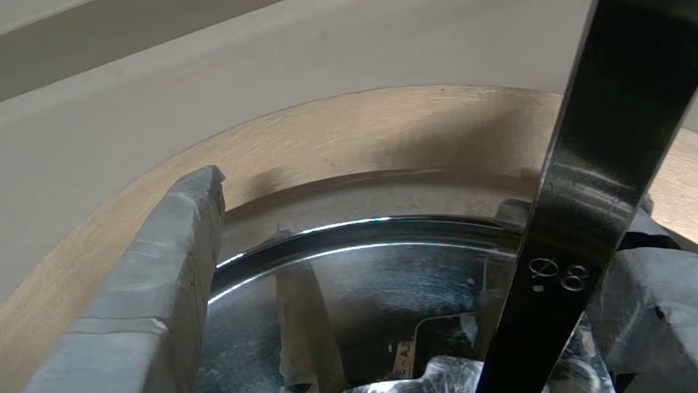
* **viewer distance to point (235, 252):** 11.2 cm.
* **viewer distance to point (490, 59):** 16.1 cm.
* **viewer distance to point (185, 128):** 17.5 cm.
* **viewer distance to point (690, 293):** 6.8 cm.
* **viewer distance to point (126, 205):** 16.4 cm.
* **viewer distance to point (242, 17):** 17.9 cm.
